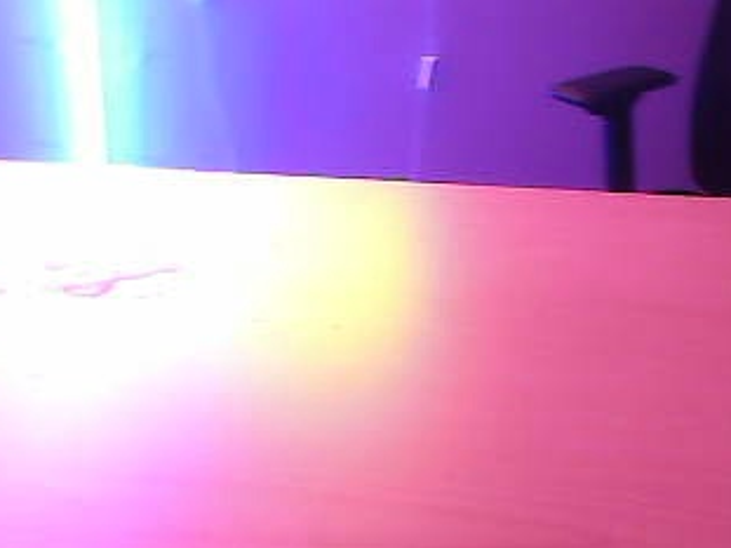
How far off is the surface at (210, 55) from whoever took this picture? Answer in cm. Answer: Around 183.7 cm.
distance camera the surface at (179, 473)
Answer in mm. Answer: Around 427 mm.
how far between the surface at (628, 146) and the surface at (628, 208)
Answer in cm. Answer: Around 87.7 cm.
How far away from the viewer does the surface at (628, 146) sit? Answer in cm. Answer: Around 154.7 cm.
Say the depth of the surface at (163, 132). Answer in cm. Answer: Around 190.5 cm.
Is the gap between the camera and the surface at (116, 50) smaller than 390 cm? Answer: Yes.
